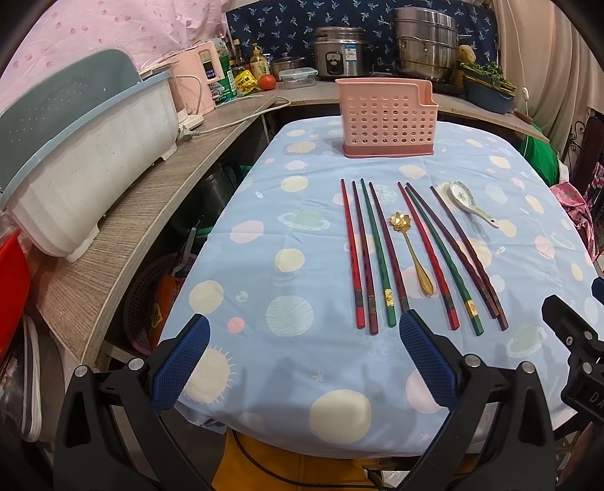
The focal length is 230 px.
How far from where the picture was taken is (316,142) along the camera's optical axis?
475mm

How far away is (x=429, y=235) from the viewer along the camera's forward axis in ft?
0.869

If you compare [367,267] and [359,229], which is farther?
[359,229]

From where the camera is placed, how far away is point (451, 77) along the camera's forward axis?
615 millimetres

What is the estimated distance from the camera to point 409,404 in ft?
0.486

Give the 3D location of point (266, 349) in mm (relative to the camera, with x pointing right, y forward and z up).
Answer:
(-35, 205, -100)

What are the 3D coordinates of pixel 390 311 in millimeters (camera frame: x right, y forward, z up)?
(85, 208, -64)

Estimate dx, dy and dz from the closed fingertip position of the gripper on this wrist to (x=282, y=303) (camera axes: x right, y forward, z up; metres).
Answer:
(-0.021, 0.105, -0.027)

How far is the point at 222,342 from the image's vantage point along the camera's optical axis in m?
0.214

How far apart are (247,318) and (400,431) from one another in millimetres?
187

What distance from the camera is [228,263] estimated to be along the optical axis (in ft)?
0.928

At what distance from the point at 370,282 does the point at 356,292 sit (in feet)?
0.063

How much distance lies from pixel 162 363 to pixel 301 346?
155mm

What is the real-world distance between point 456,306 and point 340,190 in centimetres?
23.3

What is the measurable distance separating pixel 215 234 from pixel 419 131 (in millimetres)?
399

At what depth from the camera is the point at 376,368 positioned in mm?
177

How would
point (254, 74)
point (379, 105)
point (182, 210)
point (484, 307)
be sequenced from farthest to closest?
point (254, 74) → point (182, 210) → point (379, 105) → point (484, 307)

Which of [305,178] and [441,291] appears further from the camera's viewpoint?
[305,178]

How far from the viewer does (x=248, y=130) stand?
685 mm

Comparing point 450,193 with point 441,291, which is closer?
point 441,291

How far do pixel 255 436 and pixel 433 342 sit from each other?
183 mm

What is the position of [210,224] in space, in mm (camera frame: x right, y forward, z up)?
(-253, 602, 55)

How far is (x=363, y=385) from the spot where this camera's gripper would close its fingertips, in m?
0.108

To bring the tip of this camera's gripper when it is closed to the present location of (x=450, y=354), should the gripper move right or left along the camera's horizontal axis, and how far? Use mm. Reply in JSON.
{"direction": "right", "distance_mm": 56}

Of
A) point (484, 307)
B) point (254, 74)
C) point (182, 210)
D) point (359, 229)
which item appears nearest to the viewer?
point (484, 307)

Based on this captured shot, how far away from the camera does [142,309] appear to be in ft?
1.664

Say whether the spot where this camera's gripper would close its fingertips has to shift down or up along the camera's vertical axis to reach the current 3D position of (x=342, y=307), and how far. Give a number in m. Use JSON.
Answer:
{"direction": "down", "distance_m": 0.027}
